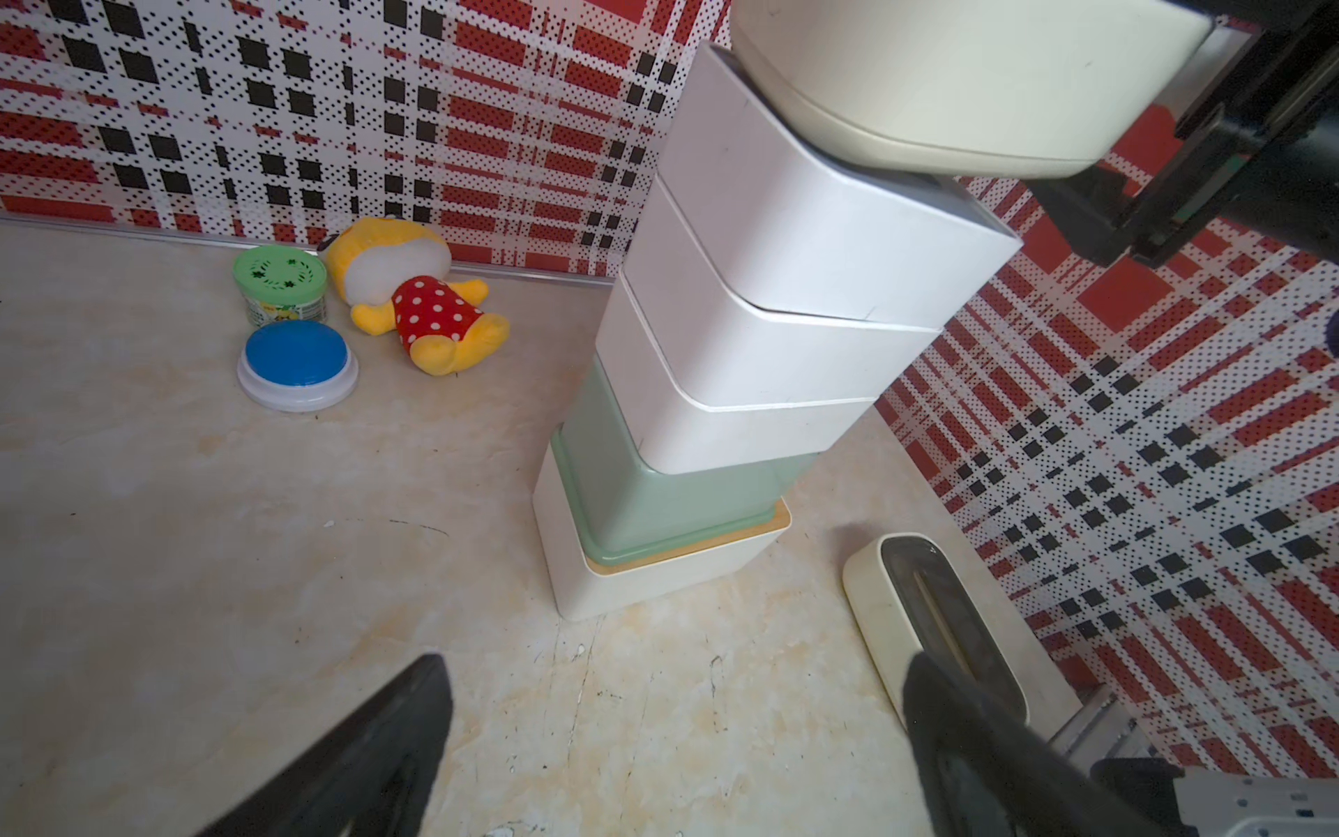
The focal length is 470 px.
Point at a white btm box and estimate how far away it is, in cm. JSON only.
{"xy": [825, 236], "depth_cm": 19.5}
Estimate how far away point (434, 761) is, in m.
0.091
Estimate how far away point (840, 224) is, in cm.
19.2
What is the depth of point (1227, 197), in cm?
20.4
